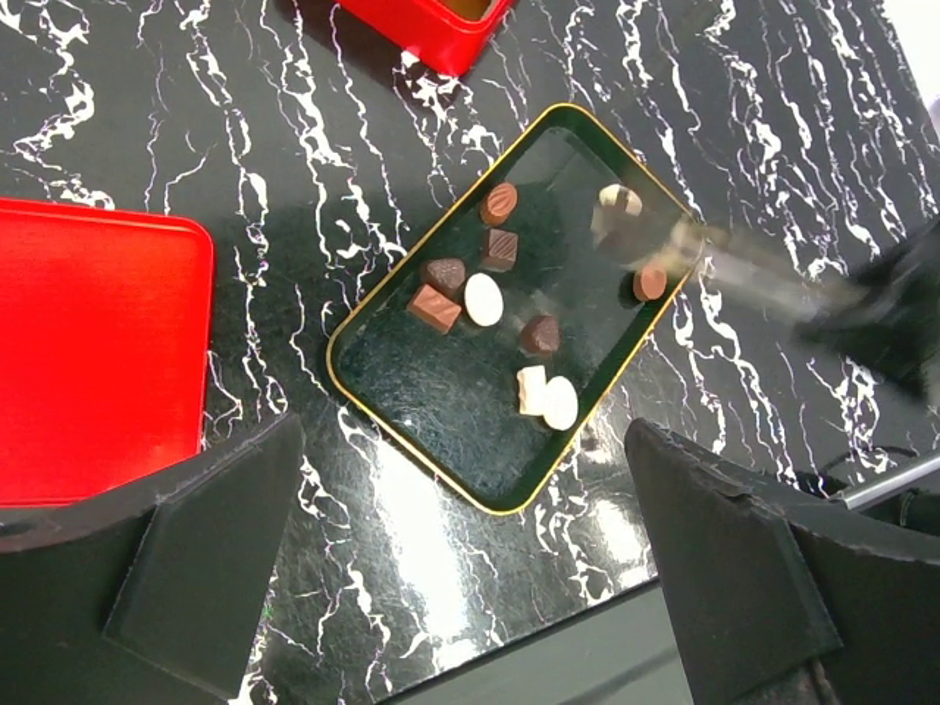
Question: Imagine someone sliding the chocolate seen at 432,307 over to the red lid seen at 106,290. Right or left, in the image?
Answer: left

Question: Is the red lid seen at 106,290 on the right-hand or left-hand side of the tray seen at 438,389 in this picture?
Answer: left

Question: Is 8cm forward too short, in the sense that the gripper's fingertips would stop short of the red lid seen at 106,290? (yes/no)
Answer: yes

